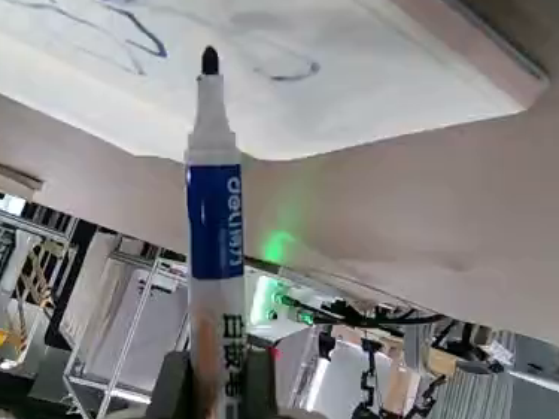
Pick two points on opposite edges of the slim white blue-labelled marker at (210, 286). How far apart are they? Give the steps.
Real size: about 1.2 cm
Edges: (190, 287), (243, 286)
Size in the image = sqrt((243 - 190)^2 + (287 - 286)^2) = 53 px
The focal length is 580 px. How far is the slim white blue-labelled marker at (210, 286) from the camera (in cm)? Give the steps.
Depth = focal length * real size / size in the image = 580 * 1.2 / 53 = 13.1 cm
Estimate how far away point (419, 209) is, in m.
0.309
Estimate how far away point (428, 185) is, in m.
0.265
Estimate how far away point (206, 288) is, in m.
0.129
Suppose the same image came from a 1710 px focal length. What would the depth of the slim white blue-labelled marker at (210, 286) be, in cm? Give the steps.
Depth = focal length * real size / size in the image = 1710 * 1.2 / 53 = 38.7 cm
